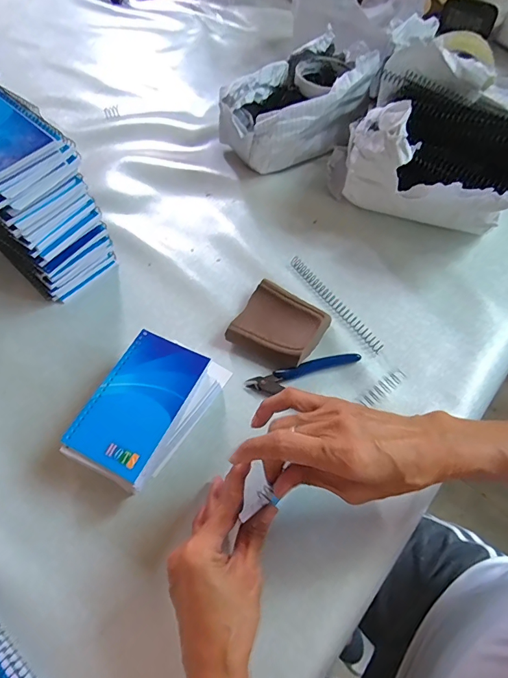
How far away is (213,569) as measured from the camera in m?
0.275

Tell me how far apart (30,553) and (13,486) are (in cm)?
6.6

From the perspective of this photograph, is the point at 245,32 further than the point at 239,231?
Yes

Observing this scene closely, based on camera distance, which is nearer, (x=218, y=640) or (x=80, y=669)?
(x=218, y=640)

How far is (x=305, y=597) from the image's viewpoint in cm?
33.5

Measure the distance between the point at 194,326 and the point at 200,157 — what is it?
297mm

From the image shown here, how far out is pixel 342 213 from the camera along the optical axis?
1.821ft

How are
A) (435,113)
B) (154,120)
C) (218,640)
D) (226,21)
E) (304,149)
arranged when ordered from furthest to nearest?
(226,21) → (154,120) → (304,149) → (435,113) → (218,640)

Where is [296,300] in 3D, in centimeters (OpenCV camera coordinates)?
(4.8, -4.3, 47.6)

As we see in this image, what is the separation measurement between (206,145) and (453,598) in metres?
0.658

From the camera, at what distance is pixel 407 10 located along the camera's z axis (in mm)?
689

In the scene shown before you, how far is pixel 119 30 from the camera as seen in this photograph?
0.840 m

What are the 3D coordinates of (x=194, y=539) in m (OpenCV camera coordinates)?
(-0.040, 0.135, 0.280)

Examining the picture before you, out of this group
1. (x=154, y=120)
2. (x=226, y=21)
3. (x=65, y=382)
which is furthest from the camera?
(x=226, y=21)

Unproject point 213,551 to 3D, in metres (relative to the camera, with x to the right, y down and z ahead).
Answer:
(-0.028, 0.144, 0.282)

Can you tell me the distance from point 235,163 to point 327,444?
485 millimetres

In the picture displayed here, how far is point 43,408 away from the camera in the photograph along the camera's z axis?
435 mm

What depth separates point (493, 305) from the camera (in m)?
0.479

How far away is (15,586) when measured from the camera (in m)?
0.346

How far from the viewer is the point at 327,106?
0.533m

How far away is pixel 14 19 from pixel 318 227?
2.799 ft

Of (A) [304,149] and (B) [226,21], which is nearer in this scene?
(A) [304,149]

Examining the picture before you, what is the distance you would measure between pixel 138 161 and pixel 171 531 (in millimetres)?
517
